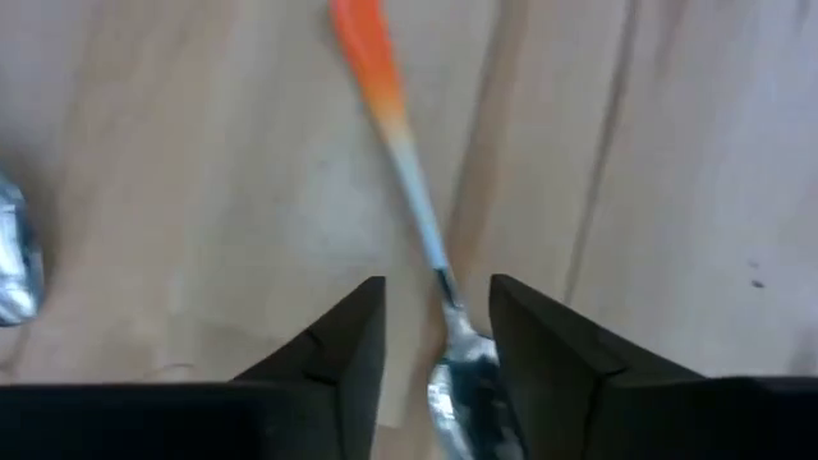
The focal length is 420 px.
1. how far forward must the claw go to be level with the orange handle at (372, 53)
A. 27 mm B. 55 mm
B
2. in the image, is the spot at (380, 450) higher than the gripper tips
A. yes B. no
B
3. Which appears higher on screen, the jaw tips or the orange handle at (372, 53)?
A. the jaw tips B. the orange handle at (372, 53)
B
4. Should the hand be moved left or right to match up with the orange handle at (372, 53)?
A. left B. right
A
